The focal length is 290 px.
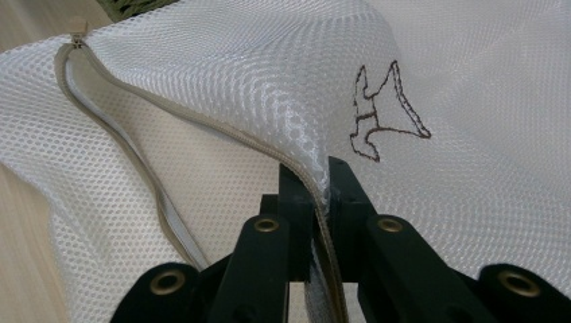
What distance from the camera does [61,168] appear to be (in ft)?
0.628

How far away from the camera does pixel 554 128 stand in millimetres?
233

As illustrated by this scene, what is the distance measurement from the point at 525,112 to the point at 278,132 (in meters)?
0.248

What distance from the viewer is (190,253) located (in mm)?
178

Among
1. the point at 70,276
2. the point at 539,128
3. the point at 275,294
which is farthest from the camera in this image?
the point at 539,128

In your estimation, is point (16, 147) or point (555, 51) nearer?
point (16, 147)

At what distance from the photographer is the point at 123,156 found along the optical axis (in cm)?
19.7

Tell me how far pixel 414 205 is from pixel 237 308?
167mm

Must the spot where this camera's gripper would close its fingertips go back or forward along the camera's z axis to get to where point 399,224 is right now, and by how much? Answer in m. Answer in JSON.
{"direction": "back", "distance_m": 0.038}

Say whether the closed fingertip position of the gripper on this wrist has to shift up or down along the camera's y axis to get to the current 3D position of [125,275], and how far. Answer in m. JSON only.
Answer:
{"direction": "down", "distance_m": 0.059}

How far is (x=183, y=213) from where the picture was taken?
0.624ft

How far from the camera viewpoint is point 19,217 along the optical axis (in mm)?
197

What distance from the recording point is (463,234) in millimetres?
183

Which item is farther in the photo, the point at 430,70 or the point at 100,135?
the point at 430,70

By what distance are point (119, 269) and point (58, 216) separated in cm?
5.5

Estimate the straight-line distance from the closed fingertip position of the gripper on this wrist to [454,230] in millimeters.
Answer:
127

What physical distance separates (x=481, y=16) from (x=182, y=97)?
0.923 ft

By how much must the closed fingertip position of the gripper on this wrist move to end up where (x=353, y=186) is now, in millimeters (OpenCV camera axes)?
(12, -1, -23)

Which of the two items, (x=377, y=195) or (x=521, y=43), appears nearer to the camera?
(x=377, y=195)

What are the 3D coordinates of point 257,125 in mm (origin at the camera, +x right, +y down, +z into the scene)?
(-9, -13, 103)

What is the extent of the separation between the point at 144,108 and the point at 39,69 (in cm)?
6.5

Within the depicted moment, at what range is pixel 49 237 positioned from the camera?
190 mm

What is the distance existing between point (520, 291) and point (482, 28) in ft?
0.939

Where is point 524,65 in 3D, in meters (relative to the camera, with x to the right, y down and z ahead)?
(0.211, -0.085, 0.255)

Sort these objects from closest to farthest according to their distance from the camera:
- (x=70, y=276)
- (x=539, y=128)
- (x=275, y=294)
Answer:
(x=275, y=294), (x=70, y=276), (x=539, y=128)

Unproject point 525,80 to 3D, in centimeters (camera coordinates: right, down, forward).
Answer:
(20.8, -7.1, 25.0)

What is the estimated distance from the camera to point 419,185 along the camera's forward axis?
0.199 meters
